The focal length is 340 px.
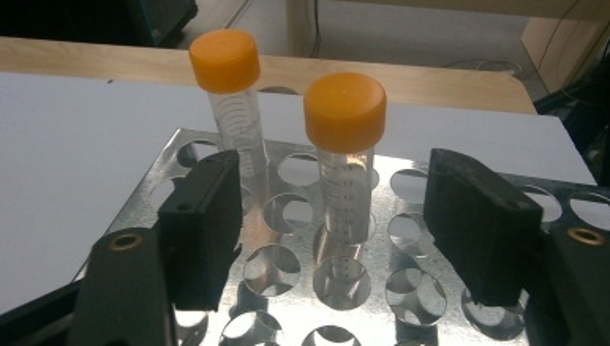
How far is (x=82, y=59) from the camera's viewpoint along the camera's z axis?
0.394 m

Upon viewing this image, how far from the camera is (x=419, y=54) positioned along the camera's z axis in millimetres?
1731

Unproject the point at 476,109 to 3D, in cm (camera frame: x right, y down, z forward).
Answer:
(16.2, -6.0, 32.3)

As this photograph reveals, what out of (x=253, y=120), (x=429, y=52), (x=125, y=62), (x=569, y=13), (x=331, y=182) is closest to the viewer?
(x=331, y=182)

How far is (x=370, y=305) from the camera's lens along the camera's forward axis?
0.344 feet

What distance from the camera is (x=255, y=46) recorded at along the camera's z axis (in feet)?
0.350

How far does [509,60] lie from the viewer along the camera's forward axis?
5.541 ft

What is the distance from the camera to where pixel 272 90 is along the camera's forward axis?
0.348m

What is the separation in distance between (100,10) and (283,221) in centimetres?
146.2

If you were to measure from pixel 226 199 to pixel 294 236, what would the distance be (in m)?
0.042

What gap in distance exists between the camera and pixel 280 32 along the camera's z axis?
1884 millimetres

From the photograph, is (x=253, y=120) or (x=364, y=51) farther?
(x=364, y=51)

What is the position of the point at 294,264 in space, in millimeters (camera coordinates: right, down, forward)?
(-3, 31, 115)

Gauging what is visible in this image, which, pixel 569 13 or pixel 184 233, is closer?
pixel 184 233

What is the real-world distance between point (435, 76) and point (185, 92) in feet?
0.829

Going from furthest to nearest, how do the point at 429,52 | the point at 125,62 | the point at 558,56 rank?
the point at 429,52 > the point at 558,56 > the point at 125,62

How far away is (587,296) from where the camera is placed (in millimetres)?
50

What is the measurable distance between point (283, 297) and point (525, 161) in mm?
227

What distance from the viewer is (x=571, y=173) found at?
0.243 metres

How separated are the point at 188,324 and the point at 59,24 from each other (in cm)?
145.1

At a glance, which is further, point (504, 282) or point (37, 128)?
point (37, 128)

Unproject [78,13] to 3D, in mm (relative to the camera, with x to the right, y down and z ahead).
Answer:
(-790, -556, 1206)

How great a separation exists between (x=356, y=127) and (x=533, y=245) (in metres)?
0.044
